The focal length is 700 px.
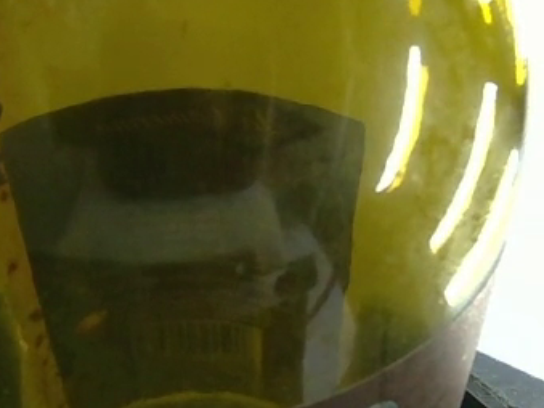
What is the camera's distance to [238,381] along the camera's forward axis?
0.198 feet

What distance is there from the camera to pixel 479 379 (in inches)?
4.16

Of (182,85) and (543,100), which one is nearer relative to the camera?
(182,85)

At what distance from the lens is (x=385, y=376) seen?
0.067m

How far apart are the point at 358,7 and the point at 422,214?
0.065 ft

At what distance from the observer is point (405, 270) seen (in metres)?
0.067

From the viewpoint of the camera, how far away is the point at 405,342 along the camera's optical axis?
68 mm

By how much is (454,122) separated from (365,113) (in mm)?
10

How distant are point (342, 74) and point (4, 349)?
0.125 ft

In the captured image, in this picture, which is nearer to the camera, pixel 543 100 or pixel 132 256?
pixel 132 256

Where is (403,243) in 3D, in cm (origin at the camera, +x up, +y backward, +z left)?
(-0.4, -6.6, -1.2)

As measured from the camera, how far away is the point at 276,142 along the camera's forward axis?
0.194 ft

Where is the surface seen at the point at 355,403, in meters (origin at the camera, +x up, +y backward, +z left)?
(-0.019, -0.066, -0.008)

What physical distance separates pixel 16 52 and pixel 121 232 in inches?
0.68

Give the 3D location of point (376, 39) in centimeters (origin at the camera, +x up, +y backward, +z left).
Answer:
(1.4, -6.1, -0.9)

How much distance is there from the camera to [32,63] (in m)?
0.056

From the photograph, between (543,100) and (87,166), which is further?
(543,100)

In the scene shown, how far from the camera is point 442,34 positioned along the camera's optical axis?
6.4 cm

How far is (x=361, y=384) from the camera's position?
0.066 meters
